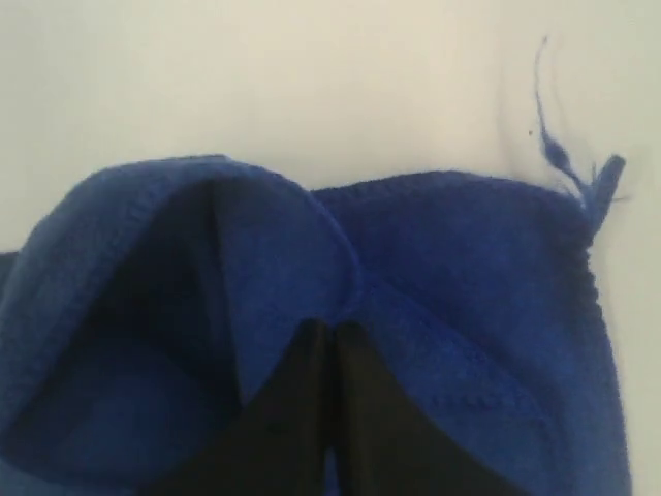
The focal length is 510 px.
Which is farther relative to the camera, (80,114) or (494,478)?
(80,114)

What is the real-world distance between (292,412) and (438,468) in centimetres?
2.4

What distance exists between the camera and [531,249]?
14.5 cm

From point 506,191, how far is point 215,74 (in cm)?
10.1

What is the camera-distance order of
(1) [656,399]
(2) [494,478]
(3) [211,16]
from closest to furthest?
(2) [494,478] → (1) [656,399] → (3) [211,16]

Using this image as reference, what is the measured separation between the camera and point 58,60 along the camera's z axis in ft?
0.62

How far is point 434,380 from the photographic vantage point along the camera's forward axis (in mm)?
147

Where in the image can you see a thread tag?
(604, 192)

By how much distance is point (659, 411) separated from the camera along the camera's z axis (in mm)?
139

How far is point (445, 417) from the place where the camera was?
0.15m

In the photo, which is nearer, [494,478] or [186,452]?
[494,478]

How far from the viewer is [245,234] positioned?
6.13 inches

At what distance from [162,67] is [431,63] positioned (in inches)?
3.58

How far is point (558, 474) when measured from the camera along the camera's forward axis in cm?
14.2

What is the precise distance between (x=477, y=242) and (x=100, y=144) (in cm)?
13.5

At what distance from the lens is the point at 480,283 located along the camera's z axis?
0.15m

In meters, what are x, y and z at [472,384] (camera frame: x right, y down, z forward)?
(0.041, 0.045, 0.145)

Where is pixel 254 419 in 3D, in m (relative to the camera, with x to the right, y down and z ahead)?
(-0.011, 0.029, 0.076)
